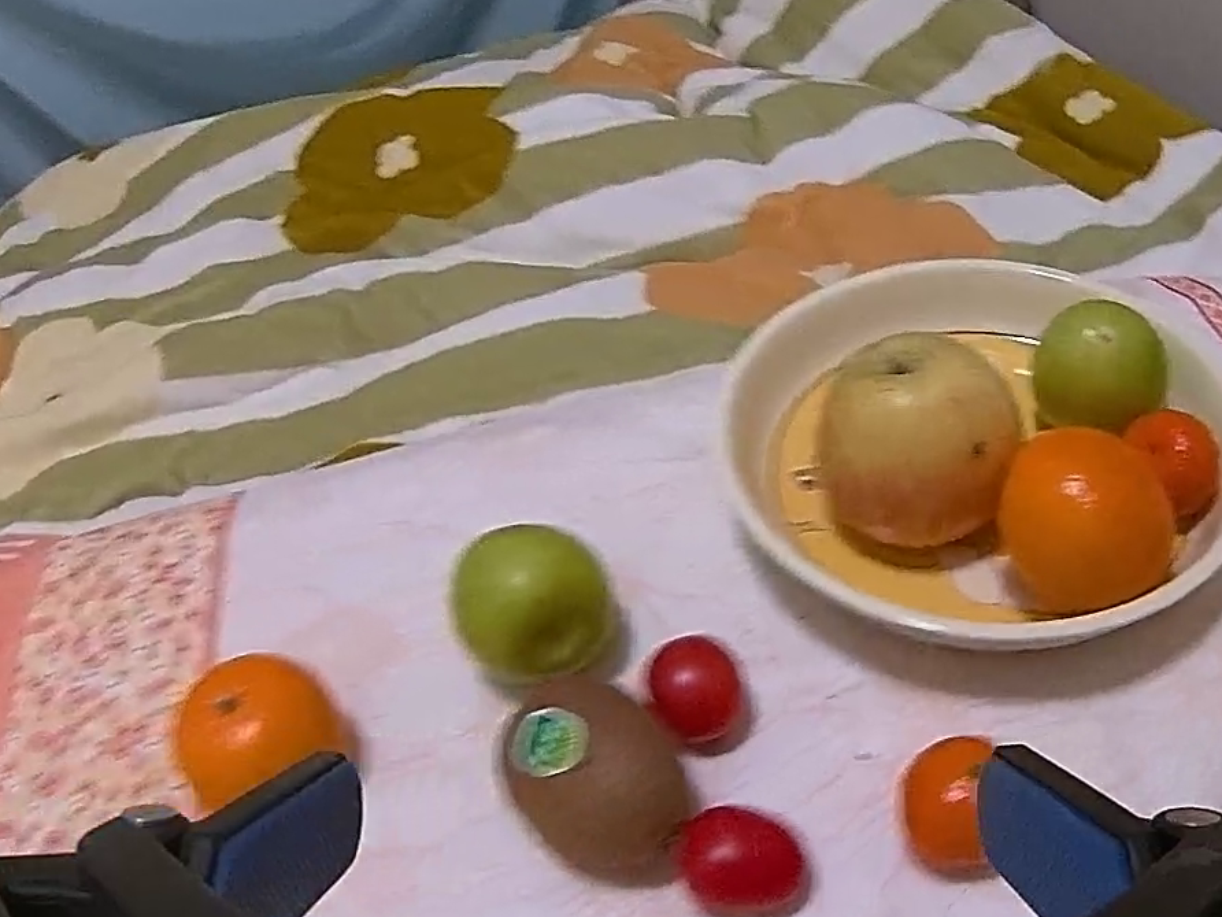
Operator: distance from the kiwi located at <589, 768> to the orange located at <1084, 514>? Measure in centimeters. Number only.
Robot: 16.3
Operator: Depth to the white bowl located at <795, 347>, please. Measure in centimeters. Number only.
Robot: 40.8
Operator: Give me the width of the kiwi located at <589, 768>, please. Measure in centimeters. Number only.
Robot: 5.8
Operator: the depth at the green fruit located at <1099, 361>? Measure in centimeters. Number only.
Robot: 34.1
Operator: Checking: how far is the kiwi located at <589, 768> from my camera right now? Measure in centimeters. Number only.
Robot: 27.5
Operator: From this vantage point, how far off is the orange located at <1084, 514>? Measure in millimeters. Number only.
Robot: 290
